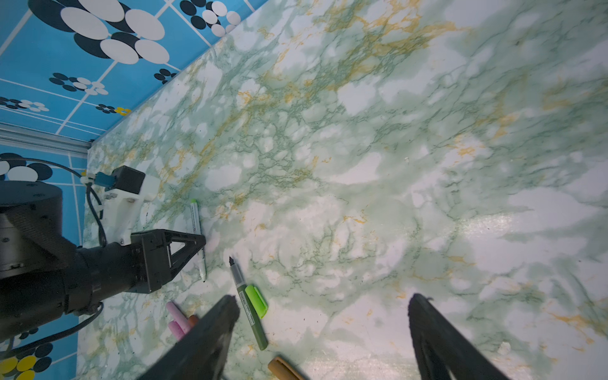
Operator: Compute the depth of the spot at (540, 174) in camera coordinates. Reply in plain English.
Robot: 0.174 meters or so.
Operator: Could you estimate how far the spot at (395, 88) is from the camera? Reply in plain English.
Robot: 0.236 meters or so.
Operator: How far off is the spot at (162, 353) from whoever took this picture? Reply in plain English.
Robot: I'd say 0.365 meters.
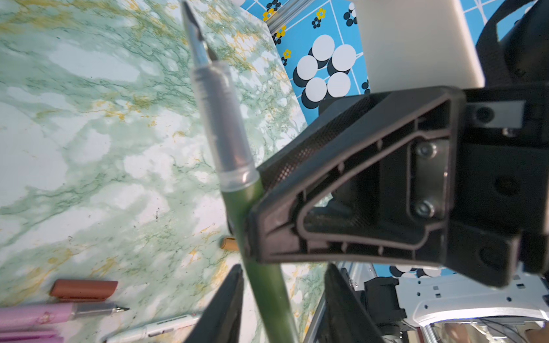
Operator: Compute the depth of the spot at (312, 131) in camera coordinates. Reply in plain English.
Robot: 0.087 meters or so.
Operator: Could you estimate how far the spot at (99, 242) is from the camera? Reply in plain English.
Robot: 0.216 meters or so.
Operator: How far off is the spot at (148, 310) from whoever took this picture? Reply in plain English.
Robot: I'd say 0.233 meters.
